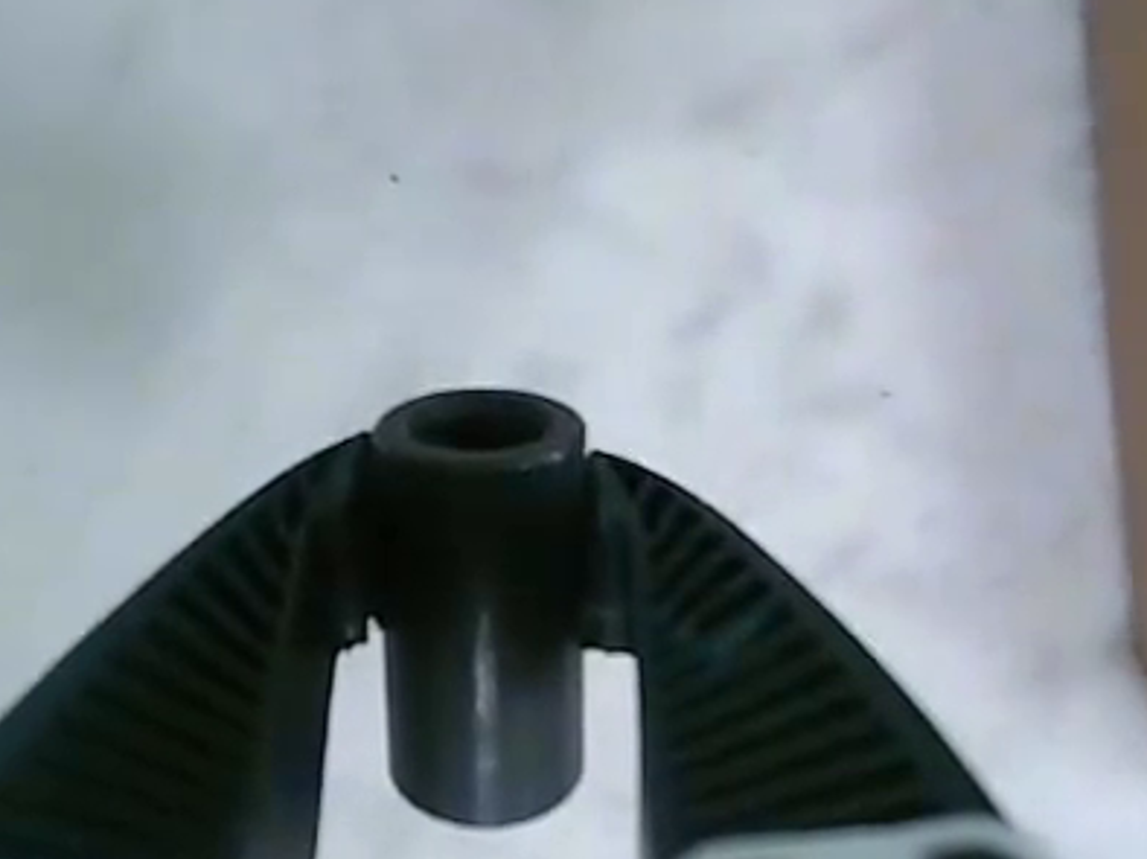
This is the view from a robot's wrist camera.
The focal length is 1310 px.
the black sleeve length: 0.04 m
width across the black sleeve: 0.02 m
